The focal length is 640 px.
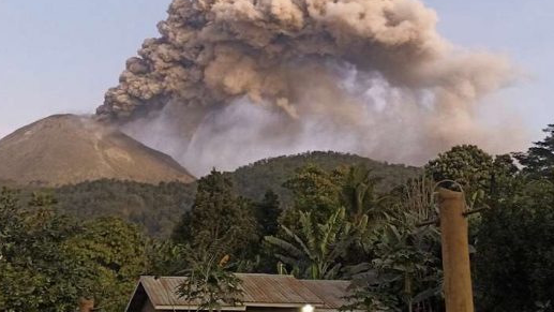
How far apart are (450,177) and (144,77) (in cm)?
3280

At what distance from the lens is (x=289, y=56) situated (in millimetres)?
52218

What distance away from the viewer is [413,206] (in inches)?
834

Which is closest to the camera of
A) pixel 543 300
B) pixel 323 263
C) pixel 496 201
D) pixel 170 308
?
pixel 543 300

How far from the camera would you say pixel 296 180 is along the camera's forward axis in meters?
35.7

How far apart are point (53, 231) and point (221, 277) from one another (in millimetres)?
6054

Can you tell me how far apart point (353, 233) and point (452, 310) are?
19.4m

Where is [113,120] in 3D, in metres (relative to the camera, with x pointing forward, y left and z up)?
(64.54, 16.65, 3.59)

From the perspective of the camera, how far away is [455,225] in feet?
15.2

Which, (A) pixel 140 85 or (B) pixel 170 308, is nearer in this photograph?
(B) pixel 170 308

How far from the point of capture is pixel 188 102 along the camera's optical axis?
5626 centimetres

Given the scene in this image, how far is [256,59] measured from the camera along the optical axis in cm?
5147

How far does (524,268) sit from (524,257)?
0.18 metres

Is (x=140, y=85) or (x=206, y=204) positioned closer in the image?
(x=206, y=204)

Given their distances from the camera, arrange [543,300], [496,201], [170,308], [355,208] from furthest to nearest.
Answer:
[355,208]
[170,308]
[496,201]
[543,300]

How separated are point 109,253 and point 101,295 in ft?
38.0

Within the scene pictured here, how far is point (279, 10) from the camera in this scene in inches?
1804

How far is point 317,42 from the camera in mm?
49807

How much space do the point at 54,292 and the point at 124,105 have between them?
4649 centimetres

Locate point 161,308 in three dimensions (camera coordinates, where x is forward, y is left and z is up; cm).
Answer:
(1425, 260, -341)

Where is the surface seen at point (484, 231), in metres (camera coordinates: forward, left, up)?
(11.39, -3.70, -1.34)

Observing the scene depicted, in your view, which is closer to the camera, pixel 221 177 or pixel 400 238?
pixel 400 238

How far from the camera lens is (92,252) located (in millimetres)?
25824
